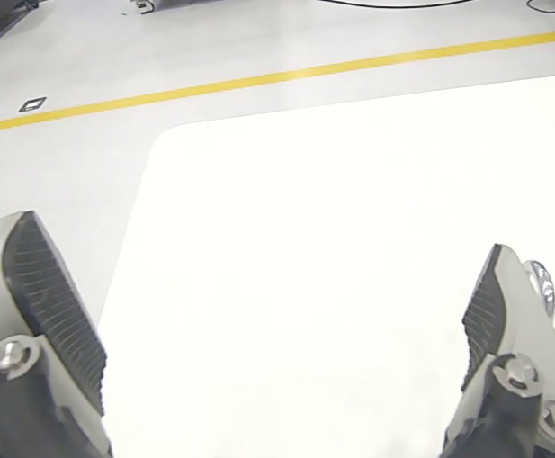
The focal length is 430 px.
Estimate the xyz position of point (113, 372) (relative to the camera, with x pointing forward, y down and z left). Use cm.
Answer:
(27.7, 9.3, 10.6)

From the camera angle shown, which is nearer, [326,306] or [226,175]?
[326,306]

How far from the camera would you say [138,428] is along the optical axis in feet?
0.821

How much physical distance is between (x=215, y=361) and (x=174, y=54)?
2.504 metres

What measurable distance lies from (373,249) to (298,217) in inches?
2.66

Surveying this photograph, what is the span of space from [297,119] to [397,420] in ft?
0.982

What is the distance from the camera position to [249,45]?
235.6 centimetres

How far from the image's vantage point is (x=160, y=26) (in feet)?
9.171

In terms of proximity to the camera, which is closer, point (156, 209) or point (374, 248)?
point (374, 248)

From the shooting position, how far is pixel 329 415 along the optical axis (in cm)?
23.8

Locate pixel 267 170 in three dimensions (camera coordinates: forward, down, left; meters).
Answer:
(0.388, -0.053, 0.009)

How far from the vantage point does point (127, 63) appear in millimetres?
2479

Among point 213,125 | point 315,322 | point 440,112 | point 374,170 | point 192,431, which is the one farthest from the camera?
point 213,125

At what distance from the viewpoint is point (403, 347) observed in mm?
257

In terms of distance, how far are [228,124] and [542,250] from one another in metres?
0.308

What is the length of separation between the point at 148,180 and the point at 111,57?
2.566m

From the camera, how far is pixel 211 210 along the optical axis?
365mm

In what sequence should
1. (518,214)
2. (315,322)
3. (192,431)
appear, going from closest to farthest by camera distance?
(192,431) → (315,322) → (518,214)

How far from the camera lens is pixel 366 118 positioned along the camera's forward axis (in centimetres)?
41.9

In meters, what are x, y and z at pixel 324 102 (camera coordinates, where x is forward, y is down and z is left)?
(1.828, -0.539, -0.199)

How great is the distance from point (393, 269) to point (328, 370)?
0.086 meters

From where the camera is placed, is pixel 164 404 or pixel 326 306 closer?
pixel 164 404

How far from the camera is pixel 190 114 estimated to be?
6.413ft
